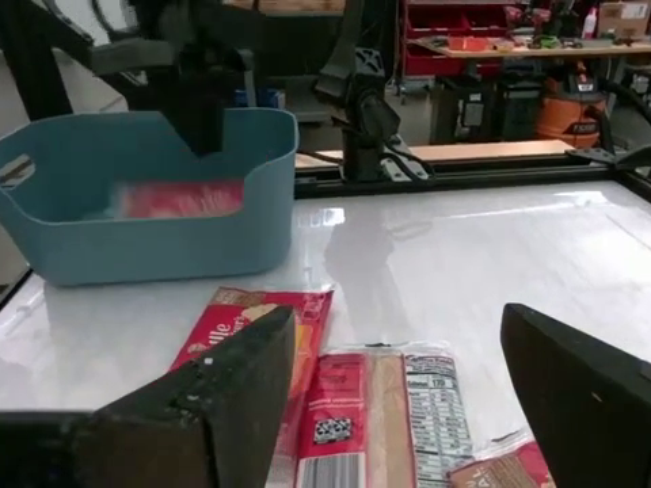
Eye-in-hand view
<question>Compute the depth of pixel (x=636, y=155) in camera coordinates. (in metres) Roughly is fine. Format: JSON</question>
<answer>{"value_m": 0.56}</answer>
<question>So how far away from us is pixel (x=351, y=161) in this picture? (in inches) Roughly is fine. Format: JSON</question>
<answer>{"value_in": 22}</answer>
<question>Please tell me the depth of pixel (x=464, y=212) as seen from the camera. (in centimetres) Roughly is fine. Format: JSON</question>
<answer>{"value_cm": 51}</answer>
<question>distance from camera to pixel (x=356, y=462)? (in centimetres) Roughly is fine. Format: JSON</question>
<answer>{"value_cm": 24}</answer>
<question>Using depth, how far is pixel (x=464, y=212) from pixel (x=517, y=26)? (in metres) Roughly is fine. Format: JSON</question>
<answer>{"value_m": 2.91}</answer>
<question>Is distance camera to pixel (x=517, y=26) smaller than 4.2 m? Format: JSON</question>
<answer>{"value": true}</answer>
